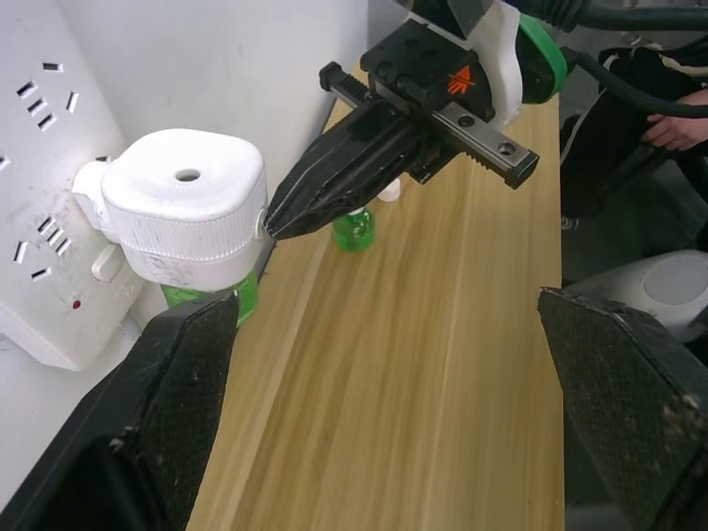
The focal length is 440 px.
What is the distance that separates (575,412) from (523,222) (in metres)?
0.391

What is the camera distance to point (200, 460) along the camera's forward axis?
3.00 inches

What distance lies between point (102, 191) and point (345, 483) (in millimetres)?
266

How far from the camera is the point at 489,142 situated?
171 mm

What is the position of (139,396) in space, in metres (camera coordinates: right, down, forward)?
(-0.030, 0.018, 0.061)

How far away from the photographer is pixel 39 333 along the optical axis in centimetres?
16.0

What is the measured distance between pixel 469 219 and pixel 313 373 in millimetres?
224

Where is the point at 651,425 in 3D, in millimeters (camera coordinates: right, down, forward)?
(45, 24, 65)

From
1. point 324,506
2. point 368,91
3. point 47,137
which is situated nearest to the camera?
point 47,137

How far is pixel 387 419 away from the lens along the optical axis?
0.346 m

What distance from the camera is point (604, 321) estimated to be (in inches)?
3.06

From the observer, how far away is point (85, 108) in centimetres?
15.8

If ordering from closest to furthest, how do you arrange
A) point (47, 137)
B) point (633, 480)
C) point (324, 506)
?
1. point (633, 480)
2. point (47, 137)
3. point (324, 506)

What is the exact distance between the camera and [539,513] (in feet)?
1.009

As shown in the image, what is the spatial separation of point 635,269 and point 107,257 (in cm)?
51.9

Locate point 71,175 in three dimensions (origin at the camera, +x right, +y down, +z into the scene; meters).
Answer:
(-0.103, -0.033, 0.157)

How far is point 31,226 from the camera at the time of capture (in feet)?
0.482

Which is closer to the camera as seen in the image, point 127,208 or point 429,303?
point 127,208

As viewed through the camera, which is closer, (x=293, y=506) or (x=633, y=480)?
(x=633, y=480)

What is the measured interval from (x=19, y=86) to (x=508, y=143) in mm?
168

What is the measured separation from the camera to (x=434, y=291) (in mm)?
409

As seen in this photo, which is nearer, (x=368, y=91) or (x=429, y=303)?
(x=368, y=91)

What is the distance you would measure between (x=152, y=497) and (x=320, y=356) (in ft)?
1.049
